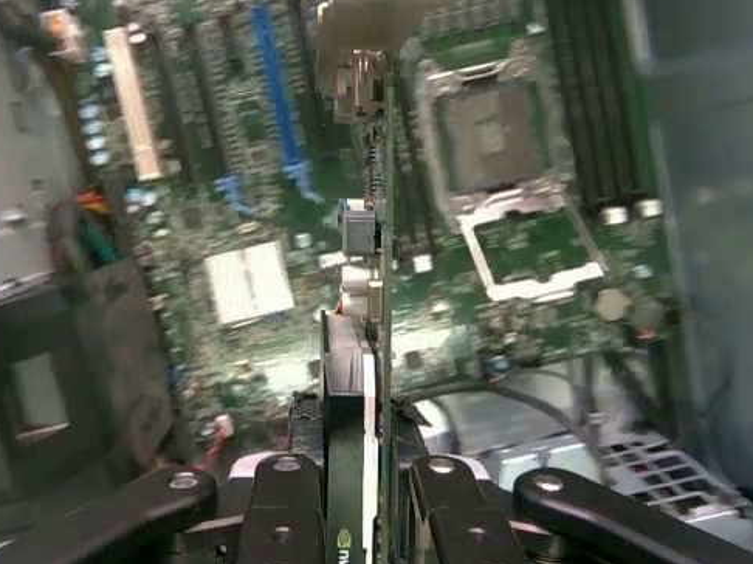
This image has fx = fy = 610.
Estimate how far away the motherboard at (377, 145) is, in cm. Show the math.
Actual size ~ 30.8 cm
Endpoints: (127, 218), (632, 72)
Apparent size = sqrt((632 - 127)**2 + (218 - 72)**2) = 526 px
Depth = focal length * actual size / apparent size = 610 * 30.8 / 526 = 35.7 cm
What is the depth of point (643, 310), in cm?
36.9
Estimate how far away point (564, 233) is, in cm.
36.5
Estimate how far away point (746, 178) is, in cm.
28.7
